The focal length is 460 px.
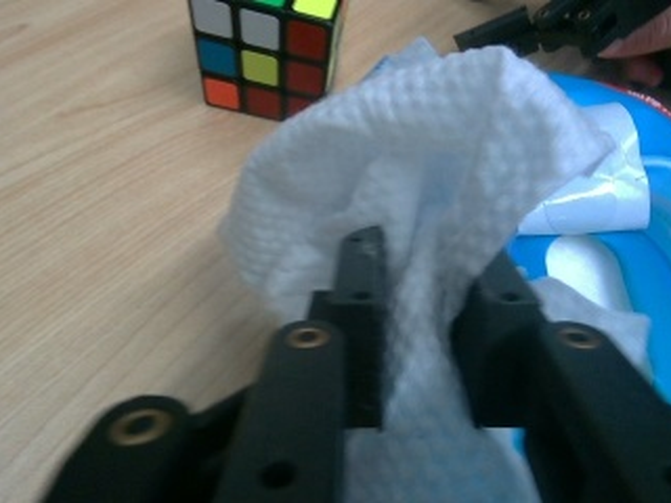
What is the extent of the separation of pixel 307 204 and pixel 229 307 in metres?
0.077

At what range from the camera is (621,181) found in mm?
128

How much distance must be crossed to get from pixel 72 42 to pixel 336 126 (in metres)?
0.197

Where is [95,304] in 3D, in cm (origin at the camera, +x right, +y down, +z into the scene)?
(-8.4, 1.9, 16.7)

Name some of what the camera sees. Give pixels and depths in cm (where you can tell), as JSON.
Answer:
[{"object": "blue wipe pack", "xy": [661, 263], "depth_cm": 13.1}, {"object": "white wet wipe", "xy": [420, 168]}]

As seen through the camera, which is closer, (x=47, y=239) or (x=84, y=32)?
(x=47, y=239)

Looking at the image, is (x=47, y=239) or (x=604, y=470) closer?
(x=604, y=470)

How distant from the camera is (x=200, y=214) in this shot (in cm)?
19.0

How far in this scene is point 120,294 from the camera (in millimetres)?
170

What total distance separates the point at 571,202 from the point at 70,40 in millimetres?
236

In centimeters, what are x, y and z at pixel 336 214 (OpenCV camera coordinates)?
(0.0, -0.9, 10.7)

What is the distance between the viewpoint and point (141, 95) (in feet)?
0.711

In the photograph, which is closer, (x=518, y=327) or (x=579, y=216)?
(x=518, y=327)

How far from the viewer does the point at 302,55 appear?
18.4cm

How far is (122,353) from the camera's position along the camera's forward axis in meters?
0.160

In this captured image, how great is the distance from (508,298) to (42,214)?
178 mm

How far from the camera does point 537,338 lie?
0.068m

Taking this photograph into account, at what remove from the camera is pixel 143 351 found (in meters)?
0.161
